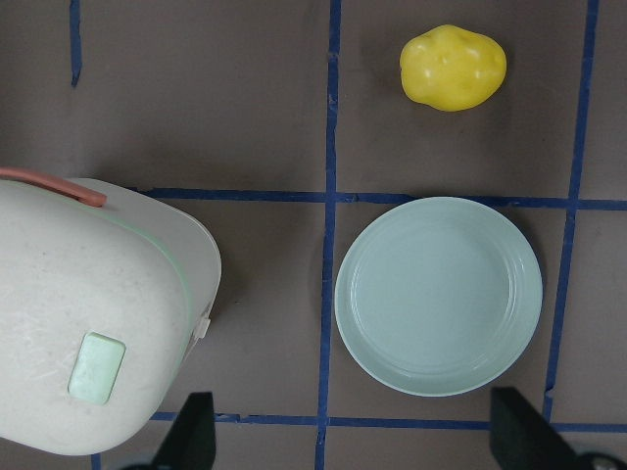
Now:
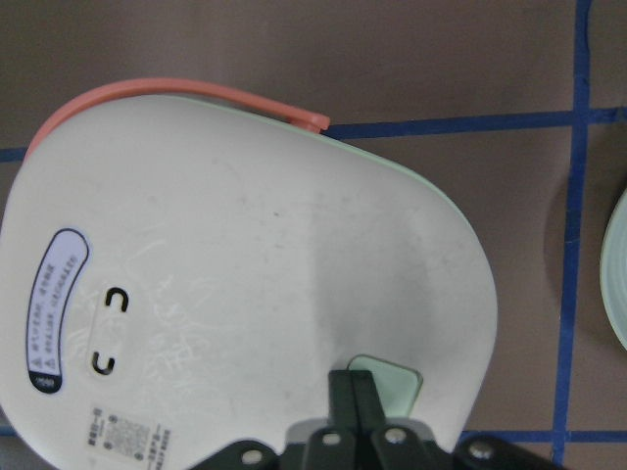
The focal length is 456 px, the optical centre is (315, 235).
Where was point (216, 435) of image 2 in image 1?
[10, 376]
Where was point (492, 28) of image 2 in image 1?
[273, 134]
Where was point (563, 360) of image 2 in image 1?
[323, 365]
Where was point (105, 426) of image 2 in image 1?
out of view
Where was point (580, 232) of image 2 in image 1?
[332, 274]
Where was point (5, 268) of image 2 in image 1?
out of view
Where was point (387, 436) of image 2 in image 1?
on the gripper
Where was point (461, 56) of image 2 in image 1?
[253, 150]
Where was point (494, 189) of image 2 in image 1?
[274, 240]
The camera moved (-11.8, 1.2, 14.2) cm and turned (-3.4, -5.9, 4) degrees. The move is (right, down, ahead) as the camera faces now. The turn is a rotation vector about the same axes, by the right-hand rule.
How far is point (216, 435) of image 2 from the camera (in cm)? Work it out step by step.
In image 1: (10, 376)
Lens distortion: small
Without the rotation = (10, 376) rotated by (3.4, 5.9, -4) degrees = (87, 357)
Parallax in x = 87 − 216 = -129 px
Pixels from centre = 87 − 315 = -228 px
Depth = (focal length × move right − pixels from centre × move ahead) / parallax = (456 × (-11.8) − (-228) × 14.2) / (-129) = (-5380.8 − (-3237.6)) / (-129) = -2143.2 / (-129) = 16.6 cm
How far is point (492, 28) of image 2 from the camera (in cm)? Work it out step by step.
In image 1: (273, 134)
Lens distortion: small
Without the rotation = (273, 134) rotated by (3.4, 5.9, -4) degrees = (312, 107)
Parallax in x = 312 − 492 = -180 px
Pixels from centre = 312 − 315 = -3 px
Depth = (focal length × move right − pixels from centre × move ahead) / parallax = (456 × (-11.8) − (-3) × 14.2) / (-180) = (-5380.8 − (-42.6)) / (-180) = -5338.2 / (-180) = 29.7 cm
